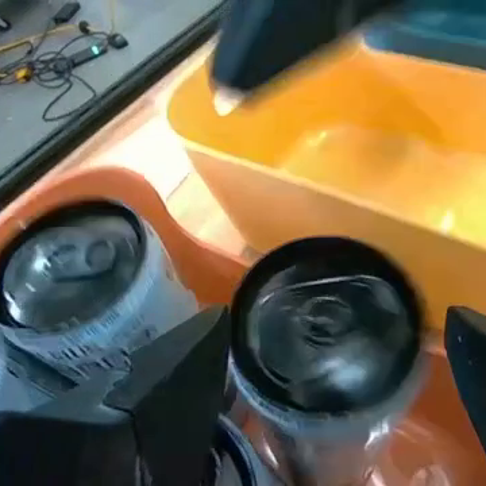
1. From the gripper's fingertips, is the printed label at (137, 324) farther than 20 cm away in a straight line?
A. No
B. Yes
A
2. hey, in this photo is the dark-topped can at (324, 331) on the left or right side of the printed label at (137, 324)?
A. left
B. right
B
